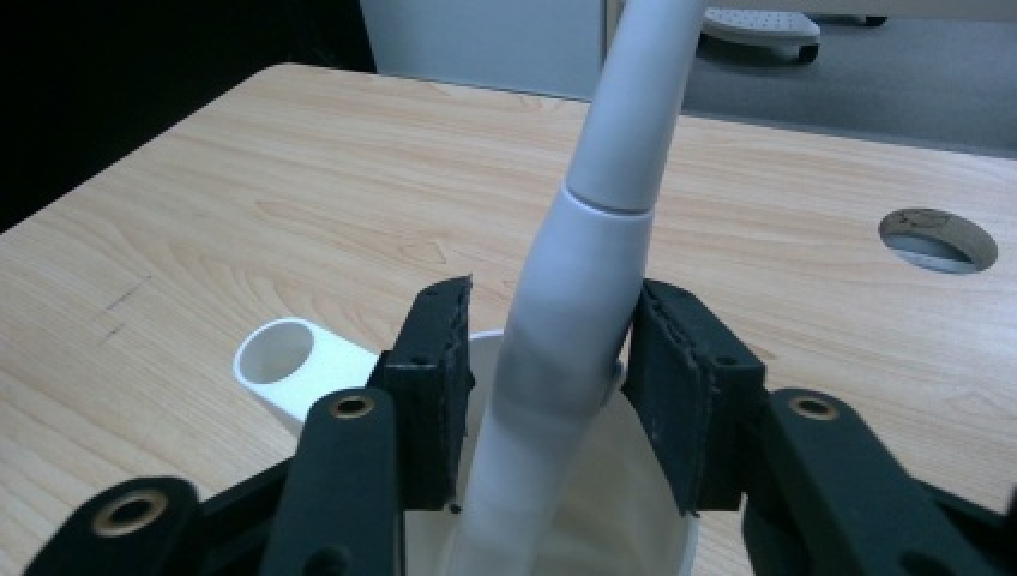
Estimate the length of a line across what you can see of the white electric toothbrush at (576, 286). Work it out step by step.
True size ≈ 2.0 cm
Opposite edges: (523, 270), (633, 304)
Size in the image = √((633 − 523)² + (304 − 270)²) = 115 px
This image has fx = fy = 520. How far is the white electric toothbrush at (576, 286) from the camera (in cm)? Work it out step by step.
Distance from the camera = focal length × true size ÷ size in the image = 520 × 2.0 ÷ 115 = 9.0 cm
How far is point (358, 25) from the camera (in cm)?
137.1
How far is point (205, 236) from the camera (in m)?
0.333
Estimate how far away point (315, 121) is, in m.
0.422
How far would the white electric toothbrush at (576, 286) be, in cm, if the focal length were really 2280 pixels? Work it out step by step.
Distance from the camera = focal length × true size ÷ size in the image = 2280 × 2.0 ÷ 115 = 39.7 cm
